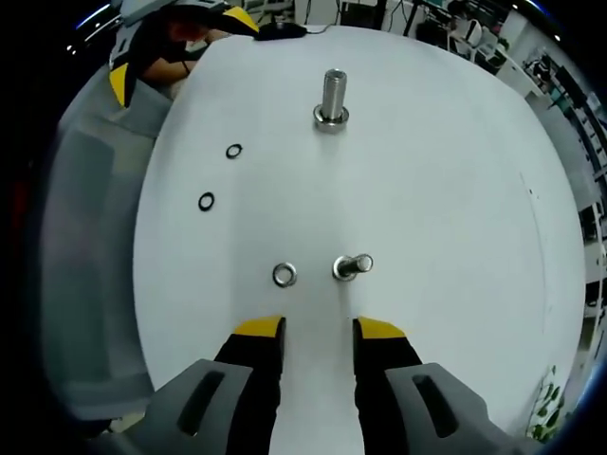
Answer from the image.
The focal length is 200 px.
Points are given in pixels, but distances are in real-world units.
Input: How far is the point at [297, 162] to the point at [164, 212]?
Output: 14.5 cm
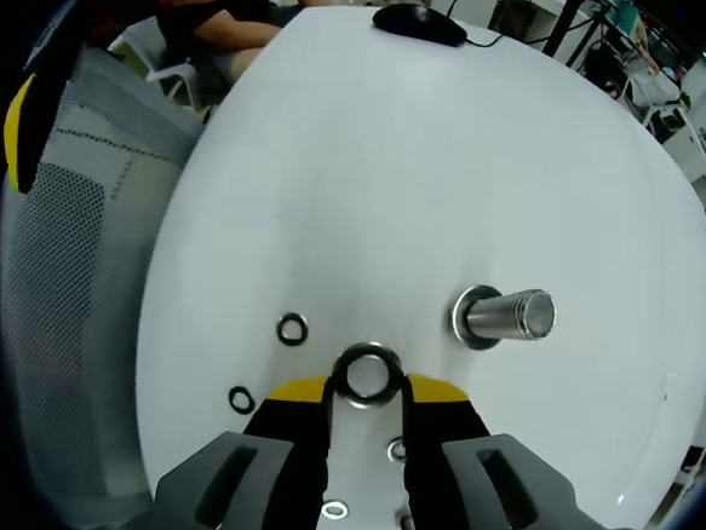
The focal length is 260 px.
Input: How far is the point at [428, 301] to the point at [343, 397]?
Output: 7.1 cm
